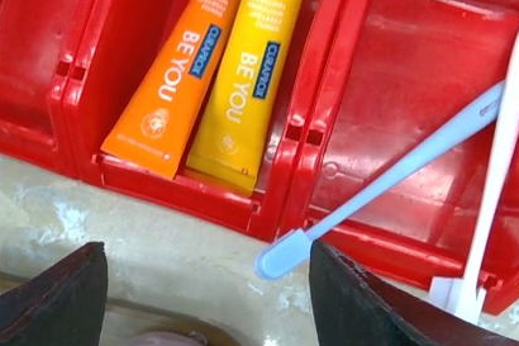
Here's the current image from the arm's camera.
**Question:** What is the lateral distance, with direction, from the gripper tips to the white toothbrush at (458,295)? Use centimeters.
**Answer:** 11.8cm right

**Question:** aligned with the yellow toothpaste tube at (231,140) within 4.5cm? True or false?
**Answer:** False

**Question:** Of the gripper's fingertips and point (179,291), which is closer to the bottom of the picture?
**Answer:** Point (179,291)

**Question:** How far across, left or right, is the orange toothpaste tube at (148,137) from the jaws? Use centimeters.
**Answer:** 3.3cm left

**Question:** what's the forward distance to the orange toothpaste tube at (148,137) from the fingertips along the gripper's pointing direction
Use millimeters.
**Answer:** 119mm

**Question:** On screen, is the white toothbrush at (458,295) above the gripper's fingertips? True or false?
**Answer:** False

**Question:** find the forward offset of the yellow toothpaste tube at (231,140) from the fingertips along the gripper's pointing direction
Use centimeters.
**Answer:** 12.9cm

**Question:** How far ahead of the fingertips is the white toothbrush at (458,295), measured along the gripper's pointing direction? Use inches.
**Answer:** 1.2in

